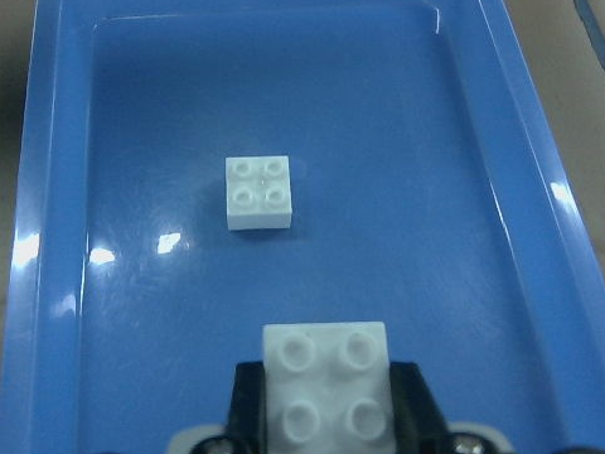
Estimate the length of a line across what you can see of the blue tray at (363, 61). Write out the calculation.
Real span ≈ 26.2 cm
Opposite edges: (16, 217), (576, 210)
Span in pixels = √((576 - 16)² + (217 - 210)²) = 560 px
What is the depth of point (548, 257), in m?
0.280
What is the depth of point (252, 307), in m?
0.284
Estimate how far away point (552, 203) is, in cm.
28.1
